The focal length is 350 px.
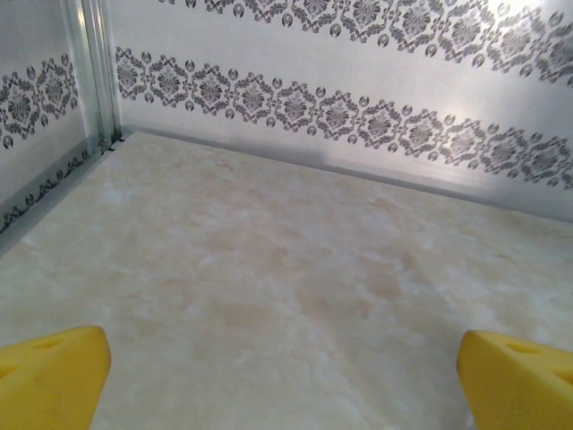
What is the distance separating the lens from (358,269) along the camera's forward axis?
0.367 meters

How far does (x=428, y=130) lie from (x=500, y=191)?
154 mm

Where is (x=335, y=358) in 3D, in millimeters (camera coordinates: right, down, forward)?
(44, 114, 284)

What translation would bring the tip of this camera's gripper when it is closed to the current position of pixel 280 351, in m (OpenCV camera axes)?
(-0.001, 0.073, 0.188)

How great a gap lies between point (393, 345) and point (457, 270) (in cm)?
14.2

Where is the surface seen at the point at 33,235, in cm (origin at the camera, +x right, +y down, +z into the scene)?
(-23.7, 1.6, 33.4)

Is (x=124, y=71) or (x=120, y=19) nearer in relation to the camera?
(x=120, y=19)

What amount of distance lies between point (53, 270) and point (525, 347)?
1.128ft

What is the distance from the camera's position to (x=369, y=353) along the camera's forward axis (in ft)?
0.960

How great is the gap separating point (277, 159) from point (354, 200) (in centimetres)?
14.1

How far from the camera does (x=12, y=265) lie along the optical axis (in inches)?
12.00

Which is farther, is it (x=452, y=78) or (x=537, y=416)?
(x=452, y=78)

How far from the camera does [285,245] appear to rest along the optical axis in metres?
0.377

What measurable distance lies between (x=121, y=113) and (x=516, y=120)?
553 millimetres

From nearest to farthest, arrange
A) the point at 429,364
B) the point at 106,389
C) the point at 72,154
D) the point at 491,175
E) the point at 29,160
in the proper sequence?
the point at 106,389
the point at 429,364
the point at 29,160
the point at 72,154
the point at 491,175

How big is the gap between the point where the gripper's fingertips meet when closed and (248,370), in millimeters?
192

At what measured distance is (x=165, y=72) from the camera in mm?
480

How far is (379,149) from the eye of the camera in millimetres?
510

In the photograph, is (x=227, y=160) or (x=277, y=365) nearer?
(x=277, y=365)

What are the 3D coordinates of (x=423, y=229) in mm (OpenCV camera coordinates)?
(179, 15, 437)

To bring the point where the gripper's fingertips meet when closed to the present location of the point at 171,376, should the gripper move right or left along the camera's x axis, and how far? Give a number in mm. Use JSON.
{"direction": "left", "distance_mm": 80}

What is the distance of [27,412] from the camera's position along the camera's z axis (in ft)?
0.218

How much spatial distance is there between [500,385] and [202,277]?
0.278 m

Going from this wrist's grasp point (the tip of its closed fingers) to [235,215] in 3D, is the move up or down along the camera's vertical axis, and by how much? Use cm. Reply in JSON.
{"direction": "up", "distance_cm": 3.7}

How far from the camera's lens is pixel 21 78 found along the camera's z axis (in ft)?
1.219

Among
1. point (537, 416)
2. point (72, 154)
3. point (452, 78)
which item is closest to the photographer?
point (537, 416)

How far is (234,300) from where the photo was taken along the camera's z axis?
1.026 feet
